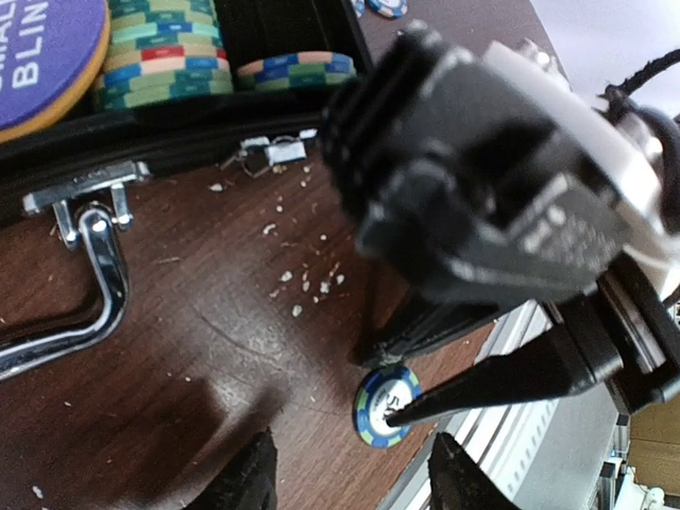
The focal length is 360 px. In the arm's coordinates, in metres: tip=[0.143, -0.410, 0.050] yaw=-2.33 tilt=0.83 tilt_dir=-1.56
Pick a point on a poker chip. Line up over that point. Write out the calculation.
Poker chip: pixel (388, 388)
Where the gripper would land: (287, 415)
Offset right in the image ≈ 0.046 m
Offset up in the image ≈ 0.005 m
Image right, in the arm's axes = (cos(yaw), sin(yaw)) = (cos(-2.33), sin(-2.33)) = (-0.688, -0.725)
Image up, in the arm's axes = (-sin(yaw), cos(yaw)) = (0.725, -0.688)
Move = offset right * image right + offset up * image up = 0.046 * (-0.688, -0.725) + 0.005 * (0.725, -0.688) = (-0.028, -0.037) m
Goal = tip + move = (0.143, -0.410) + (-0.028, -0.037) = (0.115, -0.447) m
Distance to move = sqrt((-0.028)^2 + (-0.037)^2) = 0.046 m
Lined up before moving (within 0.02 m)? 0.046 >= 0.02, so no
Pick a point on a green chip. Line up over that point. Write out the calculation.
Green chip: pixel (177, 90)
Where the gripper would land: (287, 415)
Offset right in the image ≈ -0.054 m
Offset up in the image ≈ 0.087 m
Image right, in the arm's axes = (cos(yaw), sin(yaw)) = (cos(-2.33), sin(-2.33)) = (-0.688, -0.725)
Image up, in the arm's axes = (-sin(yaw), cos(yaw)) = (0.725, -0.688)
Move = offset right * image right + offset up * image up = -0.054 * (-0.688, -0.725) + 0.087 * (0.725, -0.688) = (0.100, -0.021) m
Goal = tip + move = (0.143, -0.410) + (0.100, -0.021) = (0.243, -0.431) m
Distance to move = sqrt(0.100^2 + (-0.021)^2) = 0.102 m
Lined up before moving (within 0.02 m)? 0.102 >= 0.02, so no
